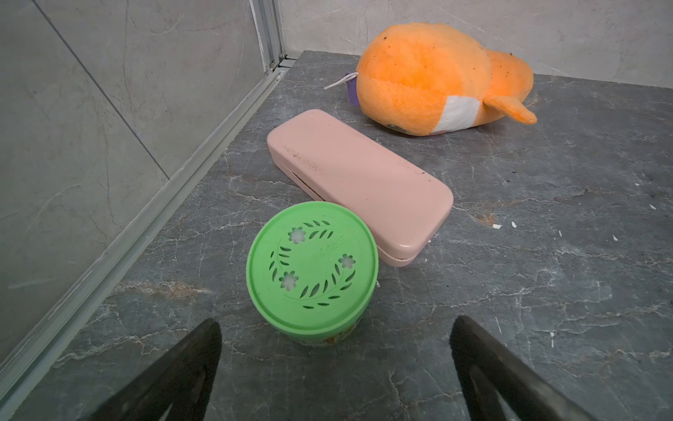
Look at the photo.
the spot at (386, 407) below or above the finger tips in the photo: below
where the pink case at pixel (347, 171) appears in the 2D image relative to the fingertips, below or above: above
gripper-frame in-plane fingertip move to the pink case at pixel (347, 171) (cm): 1 right, 2 up
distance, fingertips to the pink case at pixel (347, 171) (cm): 12
